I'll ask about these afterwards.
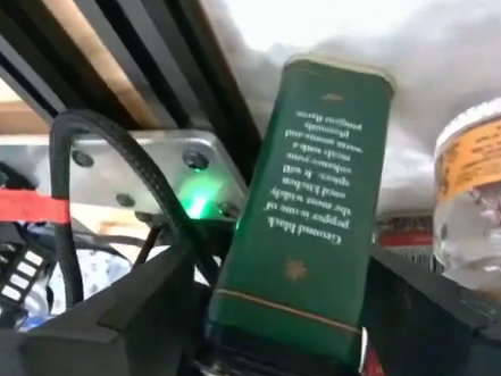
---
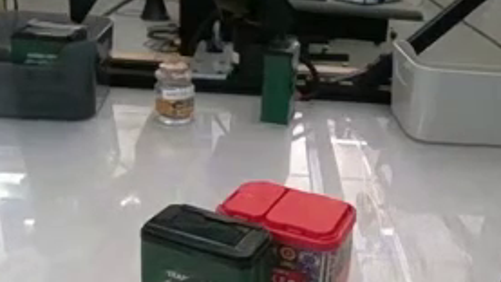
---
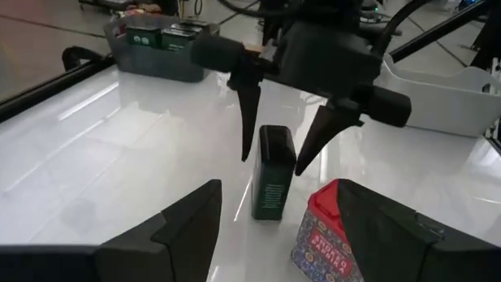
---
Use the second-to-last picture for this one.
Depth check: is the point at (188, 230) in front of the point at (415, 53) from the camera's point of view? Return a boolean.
true
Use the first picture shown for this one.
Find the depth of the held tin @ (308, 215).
Depth: 8.5 centimeters.
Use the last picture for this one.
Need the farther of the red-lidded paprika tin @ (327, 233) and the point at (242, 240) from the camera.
The point at (242, 240) lies farther out.
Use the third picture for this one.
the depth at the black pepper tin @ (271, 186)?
Estimated at 23.9 centimeters.
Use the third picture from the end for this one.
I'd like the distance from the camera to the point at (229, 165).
Somewhere near 13.3 centimeters.
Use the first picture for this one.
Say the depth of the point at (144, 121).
The camera is 15.0 centimeters from the point at (144, 121).
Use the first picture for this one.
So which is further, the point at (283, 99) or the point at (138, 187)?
The point at (138, 187) sits farther back.
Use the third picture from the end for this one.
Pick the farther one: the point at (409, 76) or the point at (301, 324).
The point at (409, 76), it's more distant.
